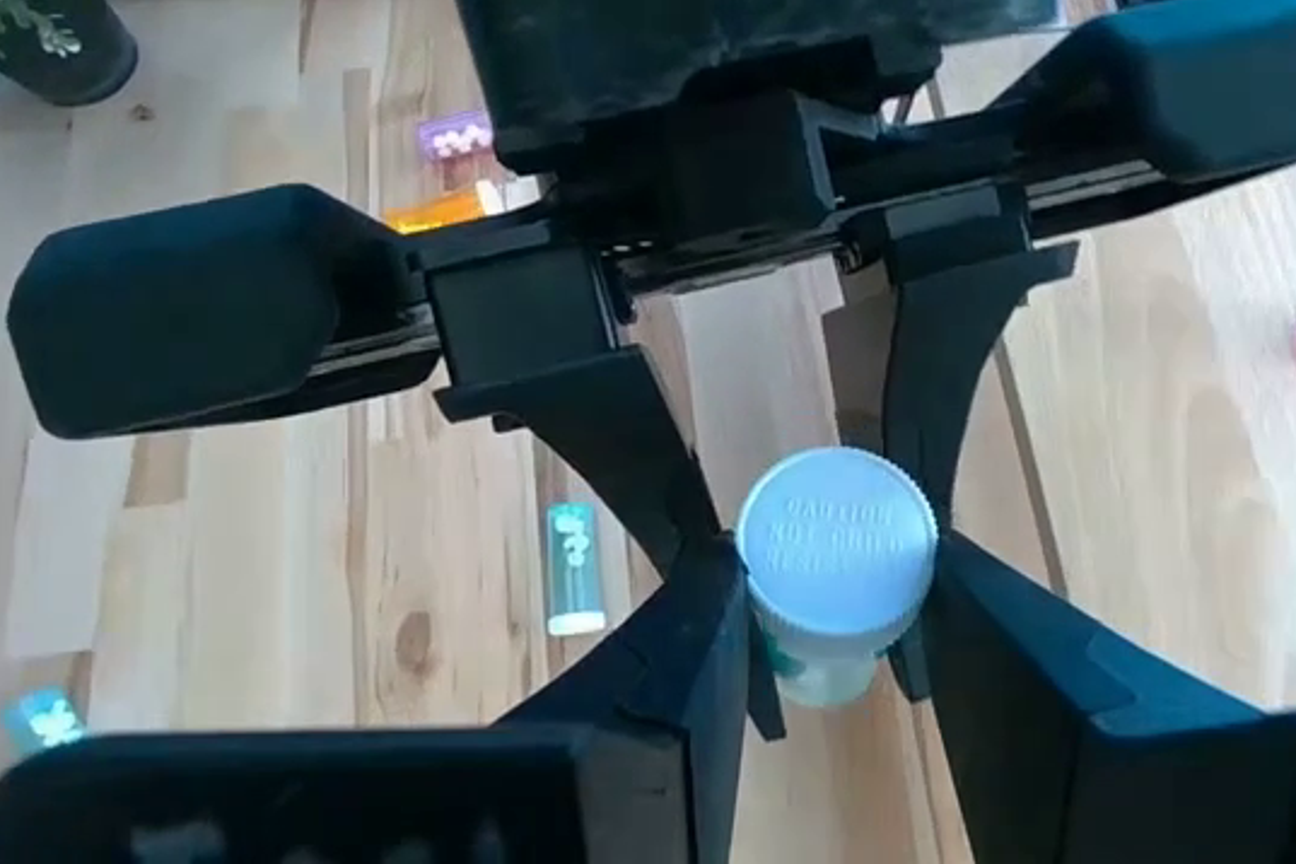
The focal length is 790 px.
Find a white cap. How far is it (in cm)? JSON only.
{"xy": [836, 522], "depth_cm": 9.9}
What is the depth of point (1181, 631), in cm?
25.9
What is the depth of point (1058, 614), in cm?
7.9
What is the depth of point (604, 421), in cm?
11.2
